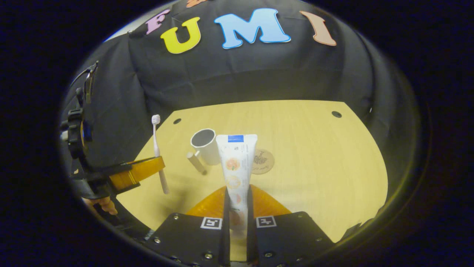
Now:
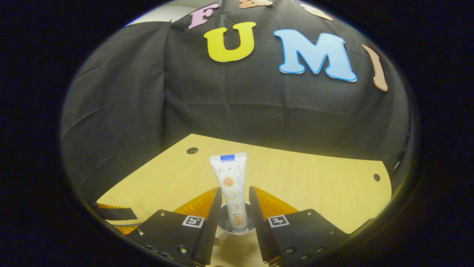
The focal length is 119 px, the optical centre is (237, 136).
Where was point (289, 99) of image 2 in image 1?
[235, 67]
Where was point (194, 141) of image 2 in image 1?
[177, 115]
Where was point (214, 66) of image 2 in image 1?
[174, 58]
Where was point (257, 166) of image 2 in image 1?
[221, 118]
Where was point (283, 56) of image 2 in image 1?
[223, 37]
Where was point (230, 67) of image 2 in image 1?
[187, 55]
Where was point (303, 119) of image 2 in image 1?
[251, 78]
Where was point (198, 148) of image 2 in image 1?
[181, 118]
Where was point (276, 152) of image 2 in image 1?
[235, 106]
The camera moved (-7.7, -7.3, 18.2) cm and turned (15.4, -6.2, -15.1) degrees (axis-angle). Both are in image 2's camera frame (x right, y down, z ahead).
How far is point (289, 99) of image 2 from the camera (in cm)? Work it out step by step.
Match in image 1: (235, 67)
Lens distortion: too large to triangulate
Depth by eye ≈ 45.6 cm
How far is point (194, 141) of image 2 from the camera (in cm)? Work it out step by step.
Match in image 1: (177, 115)
Lens distortion: too large to triangulate
Depth by eye ≈ 57.8 cm
